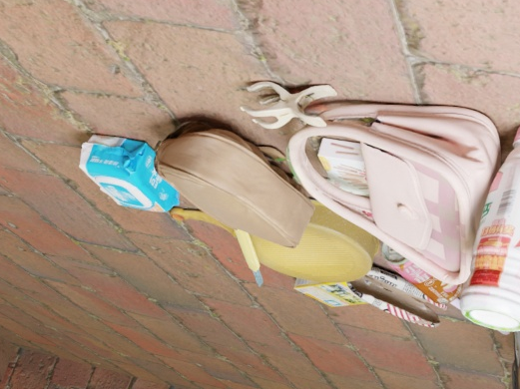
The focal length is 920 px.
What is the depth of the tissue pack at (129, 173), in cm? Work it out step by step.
Edge pixels: (92, 135), (169, 211)
Actual span ~ 14.7 cm
Apparent span = sqrt((169 - 92)**2 + (211 - 135)**2) = 108 px
Distance = focal length * actual span / apparent span = 920 * 14.7 / 108 = 125.2 cm
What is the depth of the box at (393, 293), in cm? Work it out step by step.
Edge pixels: (350, 282), (439, 324)
Actual span ~ 15.2 cm
Apparent span = sqrt((439 - 350)**2 + (324 - 282)**2) = 98 px
Distance = focal length * actual span / apparent span = 920 * 15.2 / 98 = 142.7 cm
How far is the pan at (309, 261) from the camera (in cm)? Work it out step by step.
Edge pixels: (171, 212), (378, 250)
Actual span ~ 30.9 cm
Apparent span = sqrt((378 - 171)**2 + (250 - 212)**2) = 210 px
Distance = focal length * actual span / apparent span = 920 * 30.9 / 210 = 135.4 cm
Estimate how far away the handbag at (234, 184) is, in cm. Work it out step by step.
Edge pixels: (164, 138), (307, 227)
Actual span ~ 20.4 cm
Apparent span = sqrt((307 - 164)**2 + (227 - 138)**2) = 168 px
Distance = focal length * actual span / apparent span = 920 * 20.4 / 168 = 111.7 cm
